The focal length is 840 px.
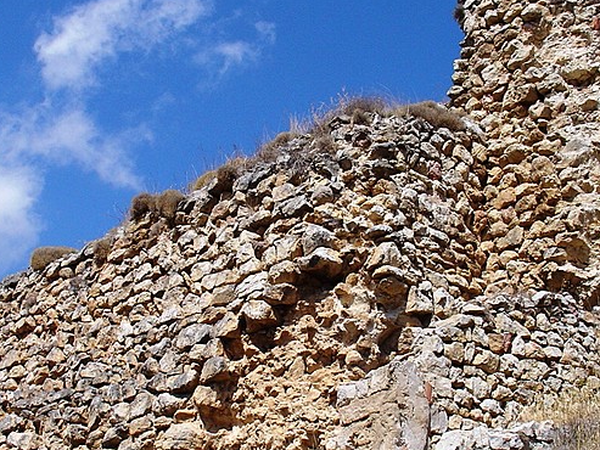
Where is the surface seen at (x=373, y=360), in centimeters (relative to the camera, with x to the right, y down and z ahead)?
(72, 135, 830)

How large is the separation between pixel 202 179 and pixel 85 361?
9.37 feet

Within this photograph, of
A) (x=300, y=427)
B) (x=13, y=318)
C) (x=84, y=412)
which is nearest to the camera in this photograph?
(x=300, y=427)

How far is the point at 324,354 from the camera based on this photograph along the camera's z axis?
28.3ft

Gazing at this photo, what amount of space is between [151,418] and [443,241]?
383cm

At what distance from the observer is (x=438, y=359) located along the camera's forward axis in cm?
709

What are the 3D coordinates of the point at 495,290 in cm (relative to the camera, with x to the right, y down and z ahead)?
(222, 74, 958)

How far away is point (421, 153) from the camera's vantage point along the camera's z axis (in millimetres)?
9888

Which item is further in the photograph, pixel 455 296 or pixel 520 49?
pixel 520 49

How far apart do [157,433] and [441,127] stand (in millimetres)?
4992

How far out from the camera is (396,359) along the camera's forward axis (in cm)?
774

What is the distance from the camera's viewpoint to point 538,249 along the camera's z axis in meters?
9.47

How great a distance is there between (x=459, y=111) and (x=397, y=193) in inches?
97.8

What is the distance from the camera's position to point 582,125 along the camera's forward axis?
9.92 m

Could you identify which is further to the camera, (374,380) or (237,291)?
(237,291)

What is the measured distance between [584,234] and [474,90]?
9.46 feet

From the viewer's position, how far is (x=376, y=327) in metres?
8.37

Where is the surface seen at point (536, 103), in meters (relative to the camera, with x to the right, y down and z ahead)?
(2.90, -1.49, 10.45)

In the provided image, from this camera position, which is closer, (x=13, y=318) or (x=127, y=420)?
(x=127, y=420)

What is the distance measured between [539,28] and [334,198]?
3831 mm

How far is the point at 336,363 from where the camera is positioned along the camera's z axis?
28.0 feet

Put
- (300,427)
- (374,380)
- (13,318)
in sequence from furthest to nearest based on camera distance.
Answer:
1. (13,318)
2. (300,427)
3. (374,380)

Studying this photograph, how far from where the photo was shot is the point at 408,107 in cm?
1037
